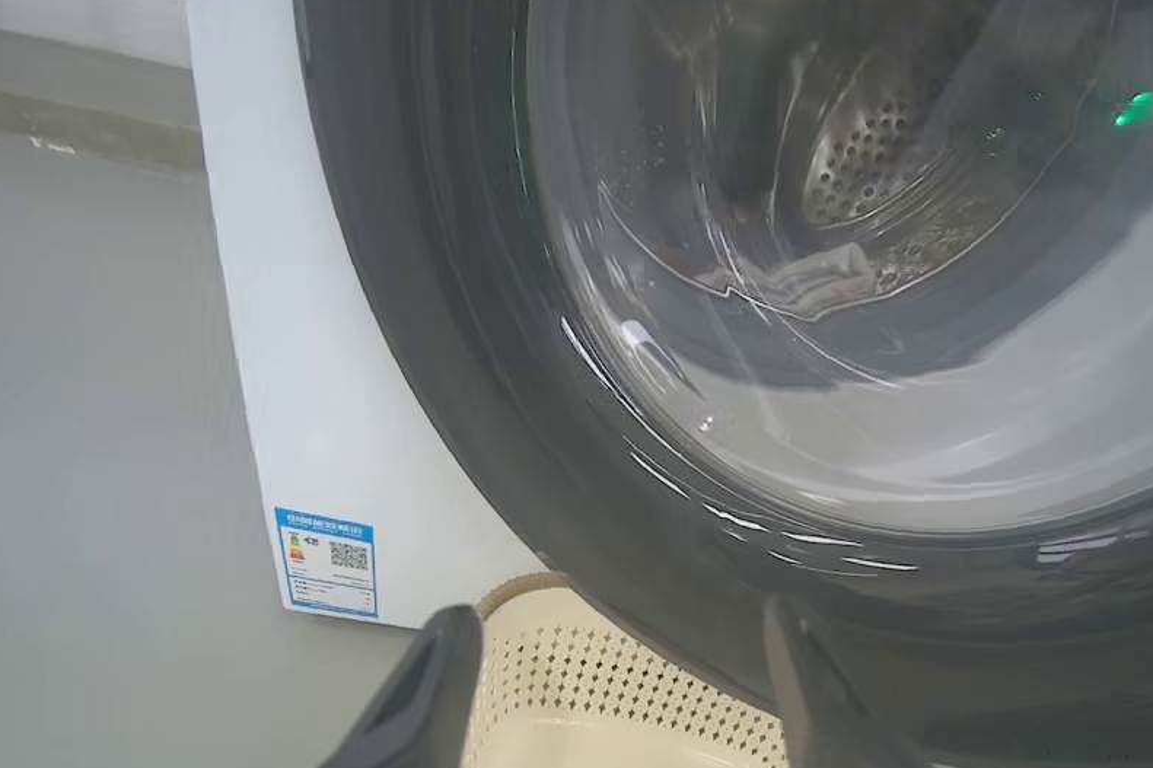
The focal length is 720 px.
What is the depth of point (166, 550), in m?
0.575
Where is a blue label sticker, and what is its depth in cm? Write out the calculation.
Location: (327, 561)
Opposite edges: (283, 565), (374, 560)
Apparent size = √((374 - 283)² + (565 - 560)²) = 91 px
Real size ≈ 6.8 cm
Distance = focal length × real size / apparent size = 720 × 6.8 / 91 = 53.8 cm
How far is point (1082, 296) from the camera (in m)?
0.388
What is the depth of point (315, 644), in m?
0.551
